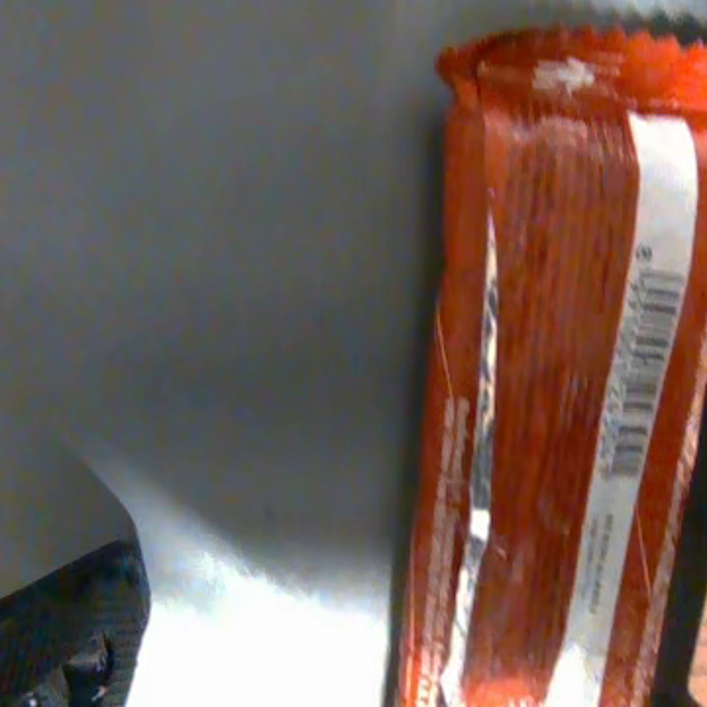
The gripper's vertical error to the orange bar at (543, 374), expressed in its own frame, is 0.025 metres up.
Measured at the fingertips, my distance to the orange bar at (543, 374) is 0.036 metres.
